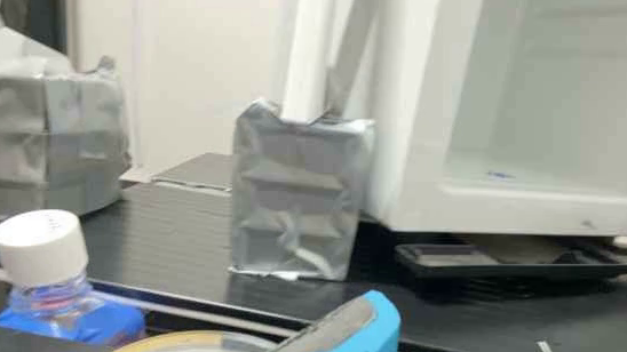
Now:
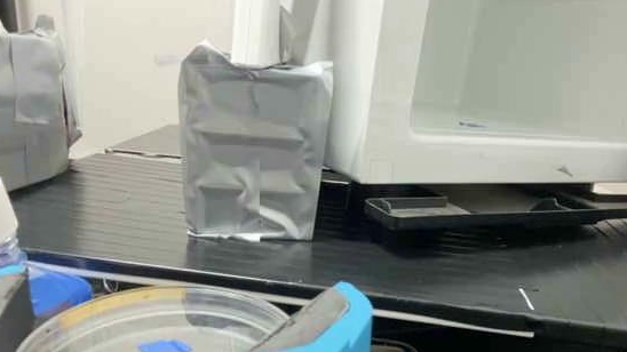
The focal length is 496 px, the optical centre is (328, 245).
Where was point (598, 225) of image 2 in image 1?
[620, 280]
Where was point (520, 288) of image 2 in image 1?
[540, 341]
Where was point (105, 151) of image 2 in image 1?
[151, 180]
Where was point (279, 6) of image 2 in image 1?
[326, 67]
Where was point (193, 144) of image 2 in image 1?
[242, 189]
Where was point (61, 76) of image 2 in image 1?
[120, 113]
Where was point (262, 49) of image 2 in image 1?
[309, 107]
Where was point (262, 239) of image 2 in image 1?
[298, 278]
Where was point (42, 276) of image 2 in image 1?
[103, 306]
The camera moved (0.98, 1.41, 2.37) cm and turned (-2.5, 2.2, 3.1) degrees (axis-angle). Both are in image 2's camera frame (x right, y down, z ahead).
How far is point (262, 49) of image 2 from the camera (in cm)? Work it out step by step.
Match in image 1: (309, 107)
Lens distortion: small
With the camera's turn undone = (309, 107) rotated by (2.5, -2.2, -3.1) degrees = (281, 85)
Shift in y = 85 - 49 = 36 px
Pixels from centre = 85 - 245 = -160 px
Depth = (focal length · move down - pixels from centre · move ahead) / shift = (496 · 1.41 - (-160) · 2.37) / 36 = (699.36 - (-379.2)) / 36 = 1078.56 / 36 = 30.0 cm
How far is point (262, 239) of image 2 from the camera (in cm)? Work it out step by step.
Match in image 1: (298, 278)
Lens distortion: small
With the camera's turn undone = (298, 278) rotated by (2.5, -2.2, -3.1) degrees = (280, 258)
Shift in y = 258 - 239 = 19 px
Pixels from centre = 258 - 245 = 13 px
Depth = (focal length · move down - pixels from centre · move ahead) / shift = (496 · 1.41 - 13 · 2.37) / 19 = (699.36 - 30.81) / 19 = 668.55 / 19 = 35.2 cm
